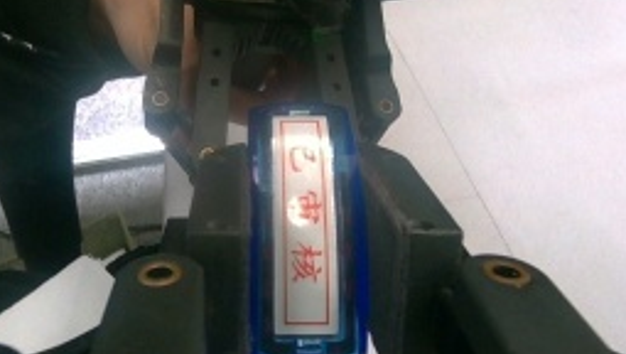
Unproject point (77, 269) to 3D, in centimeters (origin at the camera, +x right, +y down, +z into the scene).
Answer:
(-15.5, 6.1, 33.8)

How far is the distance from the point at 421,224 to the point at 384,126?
9.9 cm

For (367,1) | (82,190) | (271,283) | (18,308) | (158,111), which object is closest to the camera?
(271,283)

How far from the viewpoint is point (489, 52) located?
1.464 ft

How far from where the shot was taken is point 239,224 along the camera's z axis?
0.242 feet

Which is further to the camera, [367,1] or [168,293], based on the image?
[367,1]

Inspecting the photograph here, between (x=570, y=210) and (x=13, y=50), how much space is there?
12.94 inches

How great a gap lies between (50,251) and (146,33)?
0.366 metres

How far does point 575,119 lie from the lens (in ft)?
1.280

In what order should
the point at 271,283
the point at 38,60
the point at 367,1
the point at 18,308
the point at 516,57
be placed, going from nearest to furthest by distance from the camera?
the point at 271,283, the point at 367,1, the point at 38,60, the point at 18,308, the point at 516,57

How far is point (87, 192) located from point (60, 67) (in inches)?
43.97

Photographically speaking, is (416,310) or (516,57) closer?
(416,310)

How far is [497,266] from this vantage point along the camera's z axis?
7.6 cm

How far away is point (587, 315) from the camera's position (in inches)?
11.39

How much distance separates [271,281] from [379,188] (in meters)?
0.023

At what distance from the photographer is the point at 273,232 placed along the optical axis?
0.283ft

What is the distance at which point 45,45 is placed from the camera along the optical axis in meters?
0.257

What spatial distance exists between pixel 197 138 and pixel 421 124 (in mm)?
268

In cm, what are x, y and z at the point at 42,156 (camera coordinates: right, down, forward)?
(-22.9, -1.7, 42.8)

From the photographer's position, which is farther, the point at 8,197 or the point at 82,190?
the point at 82,190

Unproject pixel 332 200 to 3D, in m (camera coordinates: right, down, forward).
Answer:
(0.003, 0.004, 0.089)

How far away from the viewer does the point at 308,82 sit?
180 mm

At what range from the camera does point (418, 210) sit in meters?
0.080
